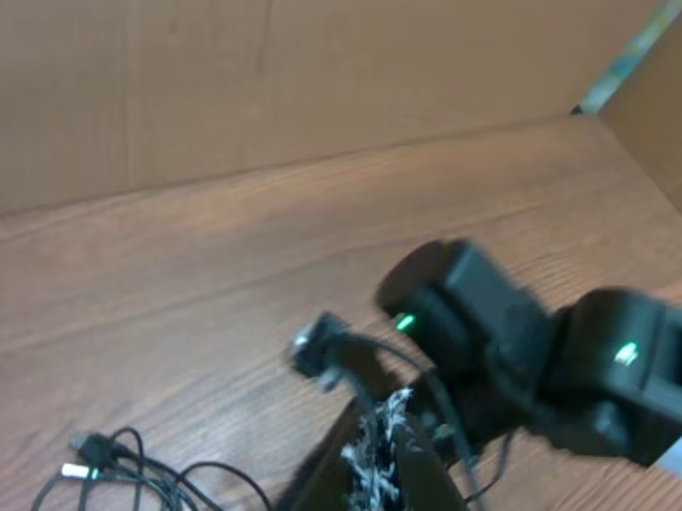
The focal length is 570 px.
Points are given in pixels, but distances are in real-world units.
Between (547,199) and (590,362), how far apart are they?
0.70m

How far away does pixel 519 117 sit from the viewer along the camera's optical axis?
997 mm

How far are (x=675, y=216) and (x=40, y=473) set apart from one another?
102.7 cm

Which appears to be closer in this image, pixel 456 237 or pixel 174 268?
pixel 174 268

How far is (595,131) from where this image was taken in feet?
3.50

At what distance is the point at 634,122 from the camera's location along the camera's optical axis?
103.8 cm

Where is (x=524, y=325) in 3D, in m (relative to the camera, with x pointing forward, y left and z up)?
(0.315, -0.105, -0.040)

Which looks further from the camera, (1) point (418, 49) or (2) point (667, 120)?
(2) point (667, 120)

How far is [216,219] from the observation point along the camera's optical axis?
736 millimetres

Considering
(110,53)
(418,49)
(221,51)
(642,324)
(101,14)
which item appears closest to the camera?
(642,324)

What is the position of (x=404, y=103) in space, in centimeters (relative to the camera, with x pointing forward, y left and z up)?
(81.7, -9.4, 22.3)

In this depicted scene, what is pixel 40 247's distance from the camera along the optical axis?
658 millimetres

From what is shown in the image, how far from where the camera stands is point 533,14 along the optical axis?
0.77 meters

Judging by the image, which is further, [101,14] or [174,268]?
[174,268]

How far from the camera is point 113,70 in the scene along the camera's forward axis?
573mm

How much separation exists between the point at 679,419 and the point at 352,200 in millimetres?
597

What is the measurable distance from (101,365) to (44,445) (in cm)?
8.7

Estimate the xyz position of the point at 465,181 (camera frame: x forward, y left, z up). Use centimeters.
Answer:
(89.1, -20.0, 11.9)

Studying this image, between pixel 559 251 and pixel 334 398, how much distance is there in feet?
1.45

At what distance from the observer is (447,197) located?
0.86 metres

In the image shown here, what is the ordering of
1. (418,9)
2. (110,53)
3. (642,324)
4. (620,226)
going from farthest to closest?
(620,226) > (418,9) > (110,53) > (642,324)

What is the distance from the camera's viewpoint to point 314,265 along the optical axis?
2.409ft

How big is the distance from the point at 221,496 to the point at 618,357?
1.399ft
